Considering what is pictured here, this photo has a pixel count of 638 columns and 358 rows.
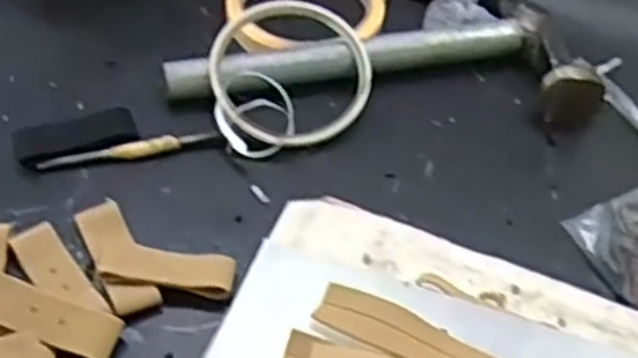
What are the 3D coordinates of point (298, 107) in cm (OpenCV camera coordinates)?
(-1.1, -3.8, 45.7)

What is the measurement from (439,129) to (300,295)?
0.572 ft

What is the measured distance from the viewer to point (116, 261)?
15.31 inches

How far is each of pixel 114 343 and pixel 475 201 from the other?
192 mm

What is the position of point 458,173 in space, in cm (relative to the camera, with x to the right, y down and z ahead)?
(7.3, -0.3, 45.5)

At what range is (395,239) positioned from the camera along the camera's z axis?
15.22 inches

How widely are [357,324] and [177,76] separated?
0.19 m

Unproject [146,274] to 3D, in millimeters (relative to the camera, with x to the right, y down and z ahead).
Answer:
(-77, 43, 386)

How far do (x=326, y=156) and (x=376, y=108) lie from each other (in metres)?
0.05

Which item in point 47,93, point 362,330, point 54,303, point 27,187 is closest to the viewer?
point 362,330

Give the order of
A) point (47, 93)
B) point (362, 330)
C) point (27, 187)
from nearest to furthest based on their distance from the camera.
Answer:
point (362, 330) < point (27, 187) < point (47, 93)

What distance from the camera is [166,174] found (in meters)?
0.44

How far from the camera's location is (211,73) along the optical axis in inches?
17.95

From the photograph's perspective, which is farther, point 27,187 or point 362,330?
point 27,187

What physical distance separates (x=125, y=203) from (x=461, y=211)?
6.58 inches

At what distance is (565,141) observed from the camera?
0.48m

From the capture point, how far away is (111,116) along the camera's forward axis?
45.8 cm

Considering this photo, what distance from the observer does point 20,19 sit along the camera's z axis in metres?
0.52

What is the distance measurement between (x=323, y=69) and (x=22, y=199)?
0.17 m

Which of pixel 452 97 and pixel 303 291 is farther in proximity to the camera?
pixel 452 97

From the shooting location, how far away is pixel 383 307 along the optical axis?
0.34 m

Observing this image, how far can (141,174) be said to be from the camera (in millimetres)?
437

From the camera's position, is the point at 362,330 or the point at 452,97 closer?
the point at 362,330
